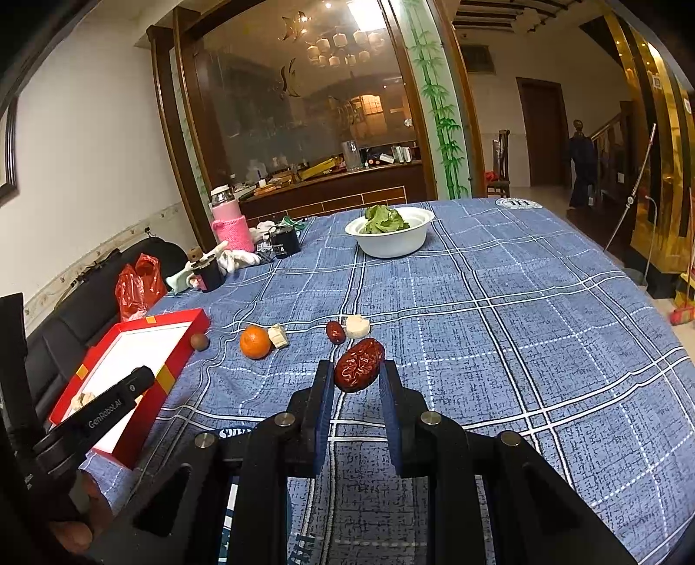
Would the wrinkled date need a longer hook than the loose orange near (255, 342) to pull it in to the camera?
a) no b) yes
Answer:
a)
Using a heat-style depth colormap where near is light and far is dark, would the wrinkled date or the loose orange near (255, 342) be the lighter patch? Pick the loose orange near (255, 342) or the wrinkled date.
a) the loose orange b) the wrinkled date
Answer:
b)
